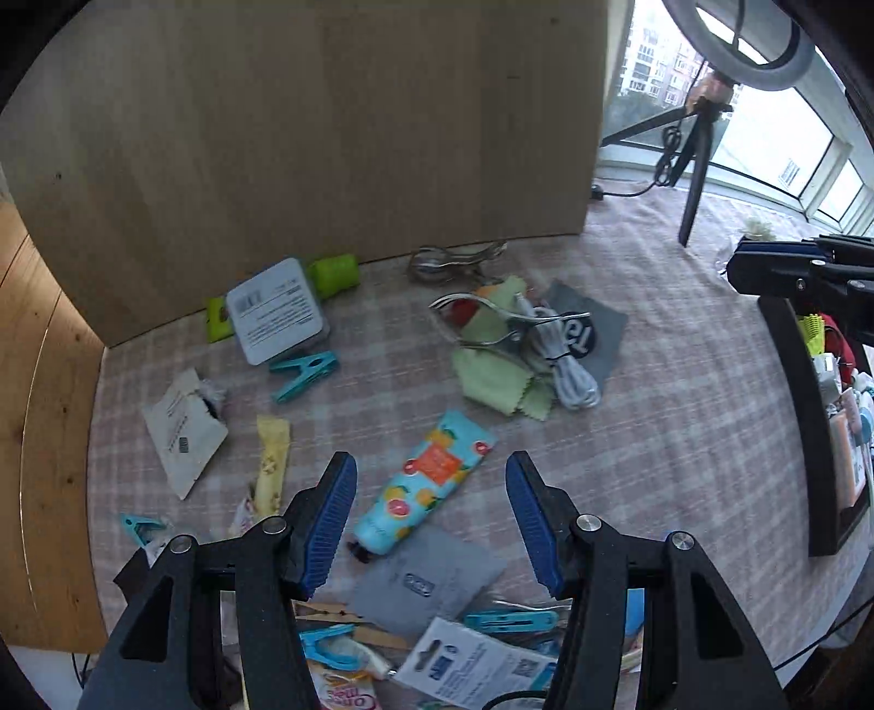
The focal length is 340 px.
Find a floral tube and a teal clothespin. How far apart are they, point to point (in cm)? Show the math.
Floral tube: pixel (424, 481), depth ~ 19.2 cm
Teal clothespin: pixel (303, 374), depth ~ 22.3 cm
Gap in the image plane ~ 10.5 cm
Depth gap = 22.3 - 19.2 = 3.1 cm
Straight-line distance = sqrt(gap in the image plane**2 + depth gap**2) = sqrt(10.5**2 + 3.1**2) = 10.9 cm
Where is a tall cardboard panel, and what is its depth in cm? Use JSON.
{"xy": [328, 126], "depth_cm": 17.6}
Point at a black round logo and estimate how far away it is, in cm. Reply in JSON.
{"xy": [588, 333], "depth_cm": 23.5}
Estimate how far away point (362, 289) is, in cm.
26.6
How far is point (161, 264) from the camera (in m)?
0.21
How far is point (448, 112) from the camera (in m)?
0.18
